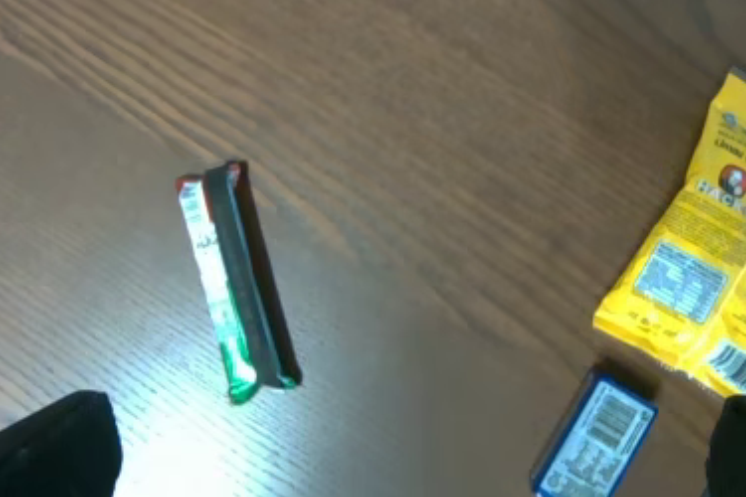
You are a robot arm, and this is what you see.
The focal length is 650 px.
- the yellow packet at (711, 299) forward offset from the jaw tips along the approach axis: 23cm.
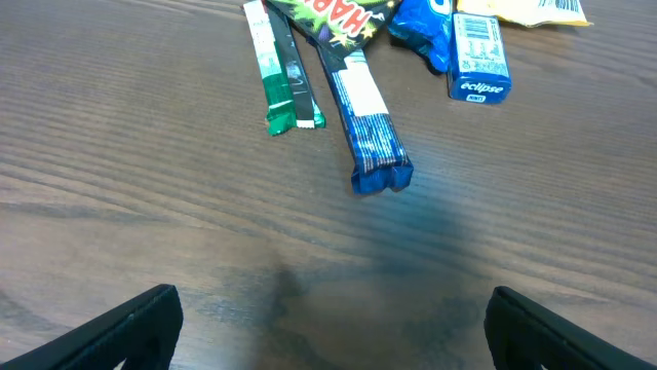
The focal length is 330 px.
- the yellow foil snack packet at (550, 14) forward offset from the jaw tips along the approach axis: 24cm.
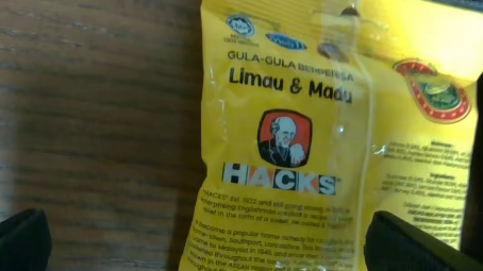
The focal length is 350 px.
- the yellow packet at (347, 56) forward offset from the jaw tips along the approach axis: 4cm.
